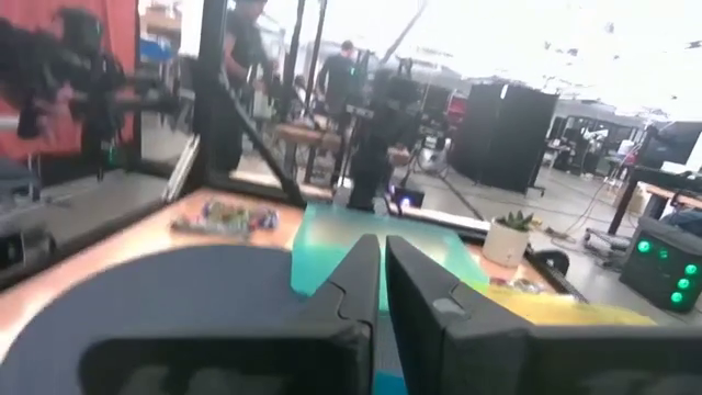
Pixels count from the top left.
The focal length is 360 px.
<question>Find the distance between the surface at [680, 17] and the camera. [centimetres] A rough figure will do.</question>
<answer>roughly 409 centimetres</answer>
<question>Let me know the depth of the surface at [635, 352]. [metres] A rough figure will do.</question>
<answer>roughly 0.03 metres</answer>
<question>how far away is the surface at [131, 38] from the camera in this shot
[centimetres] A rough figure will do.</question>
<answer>roughly 282 centimetres</answer>
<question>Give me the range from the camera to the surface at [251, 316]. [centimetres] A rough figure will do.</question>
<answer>roughly 39 centimetres</answer>
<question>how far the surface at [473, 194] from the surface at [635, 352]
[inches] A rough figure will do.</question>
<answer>roughly 216 inches</answer>
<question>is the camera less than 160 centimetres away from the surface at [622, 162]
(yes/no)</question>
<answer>no</answer>
